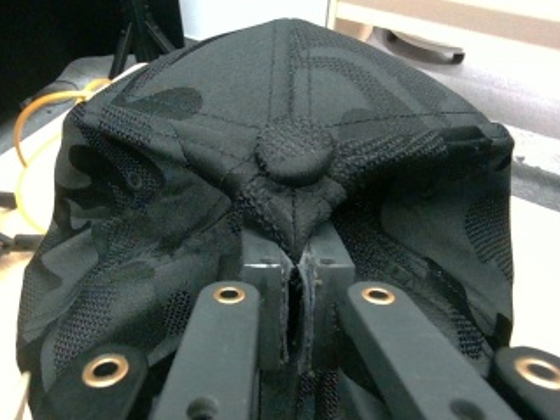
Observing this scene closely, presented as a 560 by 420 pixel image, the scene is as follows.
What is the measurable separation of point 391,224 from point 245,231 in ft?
0.17

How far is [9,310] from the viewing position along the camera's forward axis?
1.432 feet

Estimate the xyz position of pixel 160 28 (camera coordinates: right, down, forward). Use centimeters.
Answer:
(-53.7, -81.1, 165.7)

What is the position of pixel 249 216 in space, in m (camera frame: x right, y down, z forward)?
(-0.008, 0.002, 0.101)

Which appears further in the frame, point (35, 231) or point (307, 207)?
point (35, 231)

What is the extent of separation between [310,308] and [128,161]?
75 mm

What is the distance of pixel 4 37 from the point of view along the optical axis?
1.35 m

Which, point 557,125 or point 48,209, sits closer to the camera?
point 48,209

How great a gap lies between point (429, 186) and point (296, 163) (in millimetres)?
53

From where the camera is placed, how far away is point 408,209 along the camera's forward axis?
5.02 inches

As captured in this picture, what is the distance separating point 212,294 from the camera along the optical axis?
0.08m

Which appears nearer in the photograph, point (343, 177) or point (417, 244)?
point (343, 177)

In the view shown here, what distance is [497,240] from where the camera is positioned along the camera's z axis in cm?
14.4

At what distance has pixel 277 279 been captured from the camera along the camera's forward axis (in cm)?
8.7

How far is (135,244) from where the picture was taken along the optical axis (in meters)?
0.13

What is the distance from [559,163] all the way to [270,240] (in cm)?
173.3

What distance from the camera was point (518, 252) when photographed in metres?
0.51

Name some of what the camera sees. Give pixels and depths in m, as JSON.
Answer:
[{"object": "black cap", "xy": [273, 191], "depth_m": 0.097}]
